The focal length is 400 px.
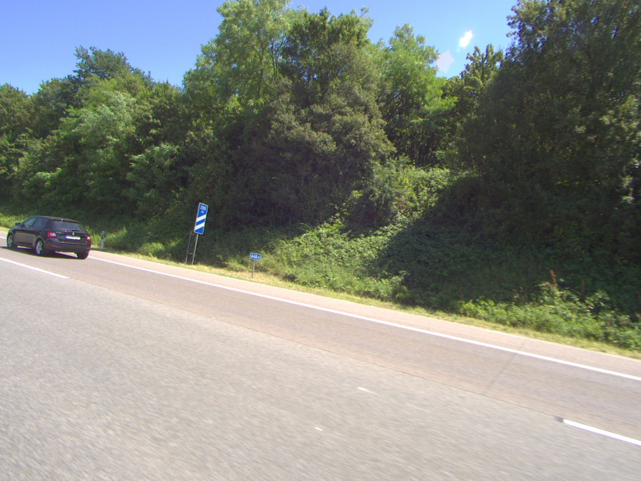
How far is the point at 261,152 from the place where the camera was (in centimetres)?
2260

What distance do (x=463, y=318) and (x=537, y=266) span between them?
190 inches

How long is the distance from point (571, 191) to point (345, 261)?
968 cm

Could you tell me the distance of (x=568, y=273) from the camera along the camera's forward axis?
14.6 m

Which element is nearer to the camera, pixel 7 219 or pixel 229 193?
pixel 229 193

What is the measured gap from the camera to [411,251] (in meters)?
17.5

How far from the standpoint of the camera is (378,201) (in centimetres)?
2018

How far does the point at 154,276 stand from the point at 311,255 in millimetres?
7940

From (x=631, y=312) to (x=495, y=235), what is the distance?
20.5 ft

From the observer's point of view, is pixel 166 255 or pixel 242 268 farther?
pixel 166 255

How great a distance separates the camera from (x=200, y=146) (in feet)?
95.1

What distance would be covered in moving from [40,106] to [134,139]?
25.0 m

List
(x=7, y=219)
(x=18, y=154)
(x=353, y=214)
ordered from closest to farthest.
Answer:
(x=353, y=214) < (x=7, y=219) < (x=18, y=154)

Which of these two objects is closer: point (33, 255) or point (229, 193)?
point (33, 255)

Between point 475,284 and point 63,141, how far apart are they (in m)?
42.6

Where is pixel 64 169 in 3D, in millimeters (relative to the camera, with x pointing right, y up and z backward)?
(-22610, 6040, -35678)

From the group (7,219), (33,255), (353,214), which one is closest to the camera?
(33,255)

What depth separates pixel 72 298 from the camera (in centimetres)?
788

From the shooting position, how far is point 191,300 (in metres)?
9.37

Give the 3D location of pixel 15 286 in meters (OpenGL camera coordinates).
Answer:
(-6.28, -0.92, -8.29)

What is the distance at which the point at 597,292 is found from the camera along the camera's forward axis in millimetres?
13271

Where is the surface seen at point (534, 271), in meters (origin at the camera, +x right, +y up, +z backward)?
(8.21, -1.15, -14.98)

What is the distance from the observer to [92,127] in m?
31.1
